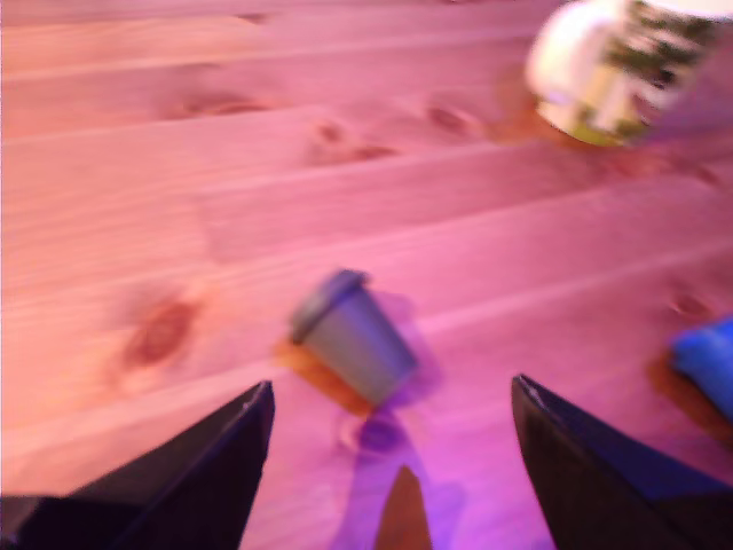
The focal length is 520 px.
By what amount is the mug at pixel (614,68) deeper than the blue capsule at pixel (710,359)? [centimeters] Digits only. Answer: 6.5
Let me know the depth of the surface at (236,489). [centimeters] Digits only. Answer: 10.3
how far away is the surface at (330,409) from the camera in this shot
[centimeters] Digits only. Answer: 18.0
